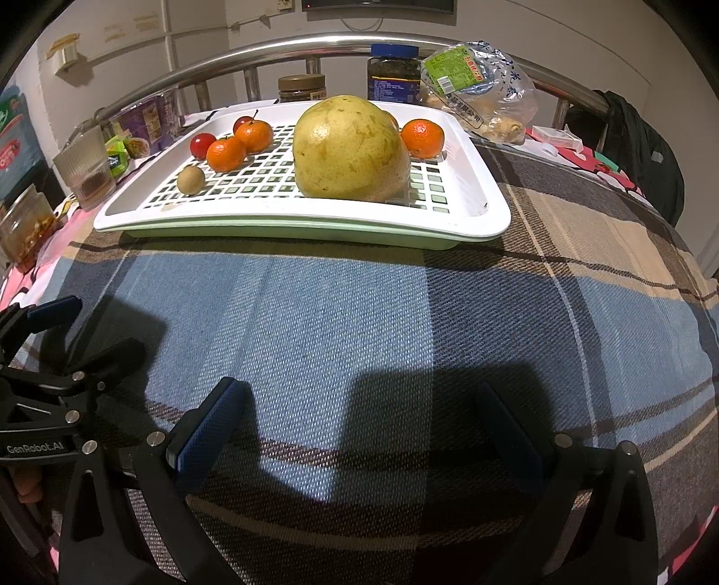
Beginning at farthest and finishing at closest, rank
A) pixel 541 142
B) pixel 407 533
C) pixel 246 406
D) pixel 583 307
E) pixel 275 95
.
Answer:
1. pixel 275 95
2. pixel 541 142
3. pixel 583 307
4. pixel 246 406
5. pixel 407 533

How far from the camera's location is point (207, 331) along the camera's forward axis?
128 mm

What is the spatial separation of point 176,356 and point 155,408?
30mm

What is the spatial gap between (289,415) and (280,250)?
3.86 inches

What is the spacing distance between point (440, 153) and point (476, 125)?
5.62 inches

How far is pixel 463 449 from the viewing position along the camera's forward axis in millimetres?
95

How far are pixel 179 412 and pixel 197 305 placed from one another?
6.2 centimetres

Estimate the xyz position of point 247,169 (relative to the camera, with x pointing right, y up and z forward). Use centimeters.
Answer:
(-9.7, 11.6, 21.2)

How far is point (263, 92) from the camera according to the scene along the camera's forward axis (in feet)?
1.502

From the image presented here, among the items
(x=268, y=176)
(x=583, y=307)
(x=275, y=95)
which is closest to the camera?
(x=583, y=307)

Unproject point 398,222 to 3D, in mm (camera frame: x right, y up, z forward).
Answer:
(19, 36, 122)

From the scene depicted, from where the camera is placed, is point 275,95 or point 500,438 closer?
point 500,438

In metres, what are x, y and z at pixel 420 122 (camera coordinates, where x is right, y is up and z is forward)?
(0.053, 0.150, 0.194)

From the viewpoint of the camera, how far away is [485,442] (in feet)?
0.313

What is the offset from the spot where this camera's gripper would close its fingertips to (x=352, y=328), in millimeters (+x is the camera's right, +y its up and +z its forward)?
(-3, 23, 1)

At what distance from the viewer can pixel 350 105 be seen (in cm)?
11.7

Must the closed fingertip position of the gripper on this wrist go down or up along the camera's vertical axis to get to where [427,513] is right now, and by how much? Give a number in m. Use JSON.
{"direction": "down", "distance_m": 0.044}

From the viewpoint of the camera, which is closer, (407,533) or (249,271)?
(407,533)

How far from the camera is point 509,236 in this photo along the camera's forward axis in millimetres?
173

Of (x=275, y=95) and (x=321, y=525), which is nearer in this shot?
(x=321, y=525)

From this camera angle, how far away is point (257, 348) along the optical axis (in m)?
0.123

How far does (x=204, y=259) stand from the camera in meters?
0.160

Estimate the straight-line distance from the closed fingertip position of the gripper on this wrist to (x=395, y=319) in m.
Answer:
0.033

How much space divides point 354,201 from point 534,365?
12.1cm

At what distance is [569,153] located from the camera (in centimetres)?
33.0

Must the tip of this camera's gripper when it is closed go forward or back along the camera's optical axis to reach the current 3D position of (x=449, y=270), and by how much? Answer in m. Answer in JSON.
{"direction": "forward", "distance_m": 0.022}

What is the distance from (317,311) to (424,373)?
59 mm
